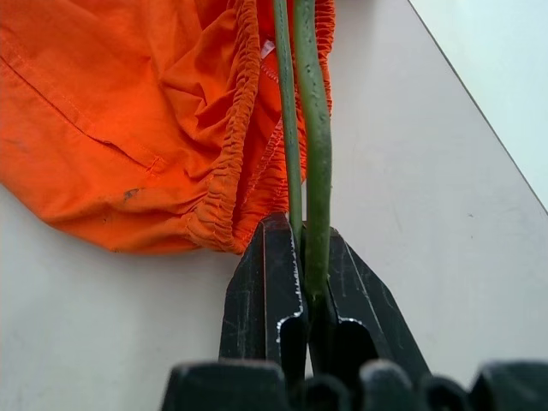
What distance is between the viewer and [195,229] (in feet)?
0.361

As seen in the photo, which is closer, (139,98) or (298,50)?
(298,50)

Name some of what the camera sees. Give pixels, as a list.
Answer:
- thin olive wire hanger (315,128)

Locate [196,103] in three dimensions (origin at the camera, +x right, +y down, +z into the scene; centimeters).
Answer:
(-3.0, -4.1, 13.7)

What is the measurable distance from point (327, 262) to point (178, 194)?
7.5 cm

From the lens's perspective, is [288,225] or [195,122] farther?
[195,122]

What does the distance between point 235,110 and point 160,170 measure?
0.142 feet

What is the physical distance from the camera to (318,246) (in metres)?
0.063

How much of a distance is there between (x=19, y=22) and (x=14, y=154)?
0.068m

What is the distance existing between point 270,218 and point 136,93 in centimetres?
11.0

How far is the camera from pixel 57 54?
153 millimetres

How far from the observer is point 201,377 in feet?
0.152

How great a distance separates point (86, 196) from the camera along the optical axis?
12.7cm

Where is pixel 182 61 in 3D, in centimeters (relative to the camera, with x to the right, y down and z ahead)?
(-3.6, -6.0, 14.1)

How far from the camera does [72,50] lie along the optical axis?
15.5cm

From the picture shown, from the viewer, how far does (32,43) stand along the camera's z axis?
0.496 feet

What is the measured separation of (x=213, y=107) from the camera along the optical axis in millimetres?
129
